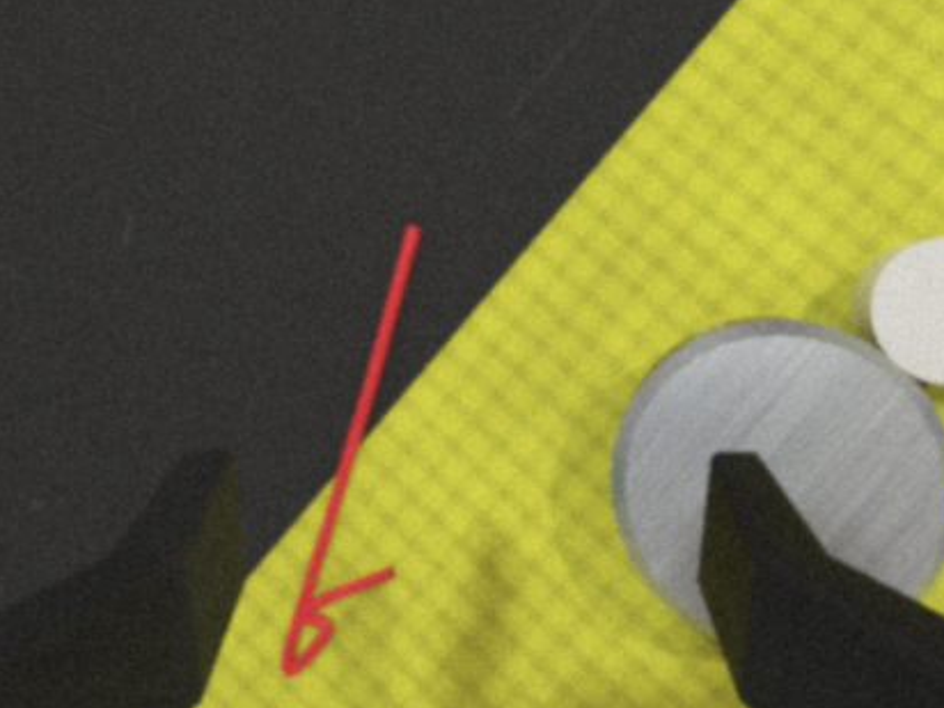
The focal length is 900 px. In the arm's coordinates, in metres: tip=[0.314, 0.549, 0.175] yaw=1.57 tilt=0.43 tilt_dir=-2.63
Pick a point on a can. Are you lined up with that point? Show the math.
Can: pixel (809, 436)
Where the gripper would land: (581, 397)
Gap right in the image ~ 0.060 m
Gap up in the image ~ -0.004 m
Image right, in the arm's axes = (cos(yaw), sin(yaw)) = (cos(1.57), sin(1.57)) = (0.001, 1.000)
Image up, in the arm's axes = (-sin(yaw), cos(yaw)) = (-1.000, 0.001)
Move = gap right * image right + gap up * image up = 0.060 * (0.001, 1.000) + (-0.004) * (-1.000, 0.001) = (0.004, 0.060) m
Goal = tip + move = (0.314, 0.549) + (0.004, 0.060) = (0.318, 0.609) m
Length of the move = sqrt(0.004**2 + 0.060**2) = 0.060 m
Lined up (within 0.02 m)? 0.060 >= 0.02, so no
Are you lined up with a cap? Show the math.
Cap: pixel (942, 310)
Where the gripper would land: (581, 397)
Gap right in the image ~ 0.093 m
Gap up in the image ~ 0.027 m
Image right, in the arm's axes = (cos(yaw), sin(yaw)) = (cos(1.57), sin(1.57)) = (0.001, 1.000)
Image up, in the arm's axes = (-sin(yaw), cos(yaw)) = (-1.000, 0.001)
Move = gap right * image right + gap up * image up = 0.093 * (0.001, 1.000) + 0.027 * (-1.000, 0.001) = (-0.027, 0.093) m
Goal = tip + move = (0.314, 0.549) + (-0.027, 0.093) = (0.287, 0.642) m
Length of the move = sqrt((-0.027)**2 + 0.093**2) = 0.097 m
Lined up (within 0.02 m)? 0.097 >= 0.02, so no
